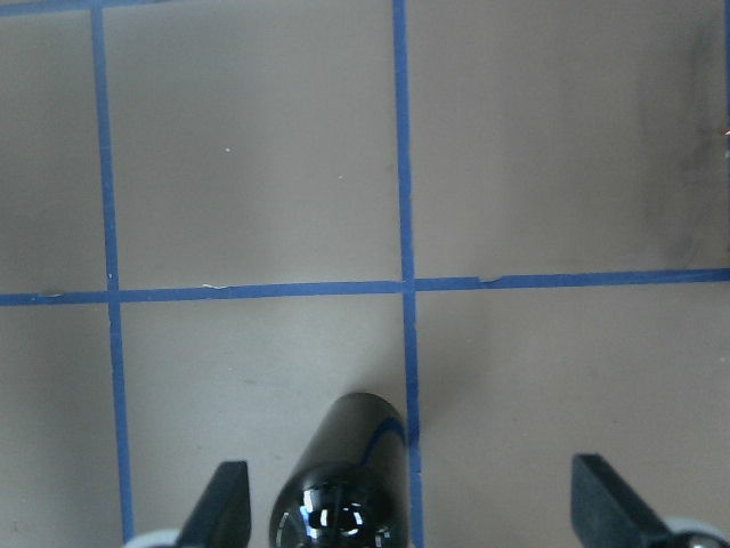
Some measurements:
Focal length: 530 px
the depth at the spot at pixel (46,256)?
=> 437 millimeters.
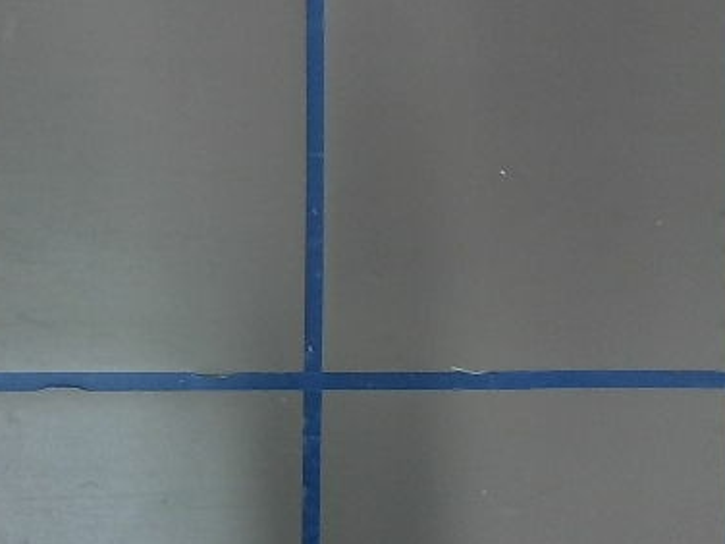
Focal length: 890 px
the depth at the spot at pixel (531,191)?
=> 496 millimeters.
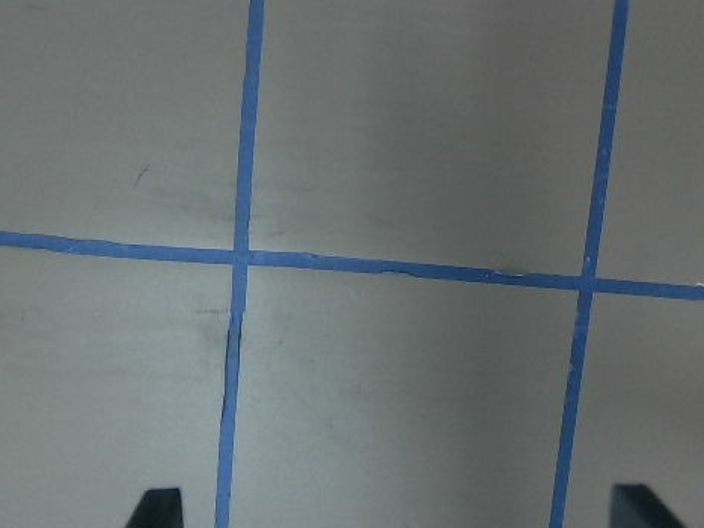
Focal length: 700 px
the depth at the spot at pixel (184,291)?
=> 481 millimeters.
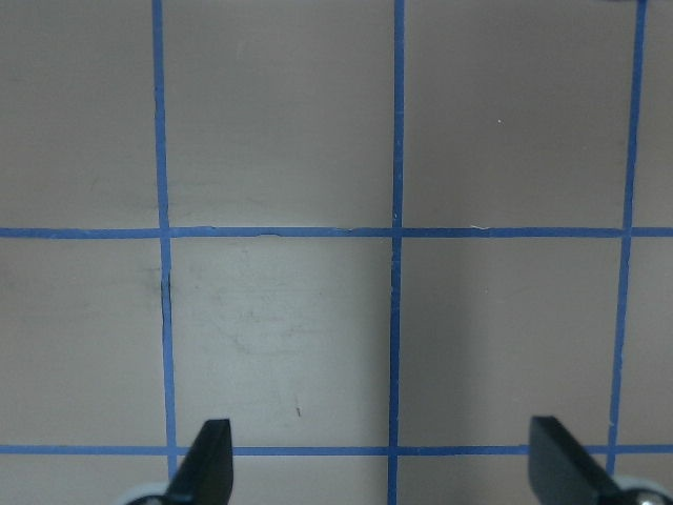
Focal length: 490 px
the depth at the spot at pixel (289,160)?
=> 498 millimeters.
